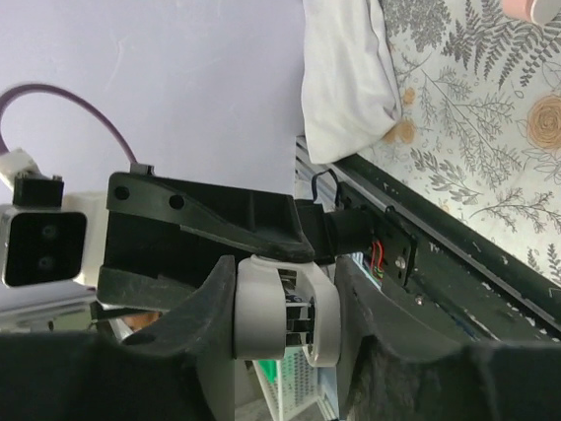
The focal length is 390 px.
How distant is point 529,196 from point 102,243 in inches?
12.39

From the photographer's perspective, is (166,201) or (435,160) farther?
(435,160)

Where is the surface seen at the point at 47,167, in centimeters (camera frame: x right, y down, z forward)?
(-39.9, -7.4, 67.2)

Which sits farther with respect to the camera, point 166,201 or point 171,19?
point 171,19

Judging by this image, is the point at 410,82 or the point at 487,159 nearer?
the point at 487,159

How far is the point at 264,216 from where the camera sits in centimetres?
21.5

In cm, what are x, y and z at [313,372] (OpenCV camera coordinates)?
(7.1, 35.4, 83.5)

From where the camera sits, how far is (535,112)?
0.939 ft

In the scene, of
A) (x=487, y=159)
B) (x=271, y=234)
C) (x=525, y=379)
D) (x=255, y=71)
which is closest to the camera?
(x=525, y=379)

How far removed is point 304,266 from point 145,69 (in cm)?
60.8

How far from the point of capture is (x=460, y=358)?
45mm

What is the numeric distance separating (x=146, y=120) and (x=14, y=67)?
0.200 meters

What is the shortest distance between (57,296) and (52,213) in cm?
65.5

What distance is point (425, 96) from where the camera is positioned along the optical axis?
0.402 m

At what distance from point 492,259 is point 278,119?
0.510 m

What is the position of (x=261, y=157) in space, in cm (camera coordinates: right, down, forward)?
(-3.7, -10.7, 78.4)

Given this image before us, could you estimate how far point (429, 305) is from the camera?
1.440 feet

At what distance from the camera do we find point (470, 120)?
1.145ft

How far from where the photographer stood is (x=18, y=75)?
1.972 feet

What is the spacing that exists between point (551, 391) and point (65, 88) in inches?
28.80

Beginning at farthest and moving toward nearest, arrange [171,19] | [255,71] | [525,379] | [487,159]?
[255,71] > [171,19] > [487,159] > [525,379]

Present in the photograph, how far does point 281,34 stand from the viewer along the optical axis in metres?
0.690

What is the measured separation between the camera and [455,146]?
1.221 feet
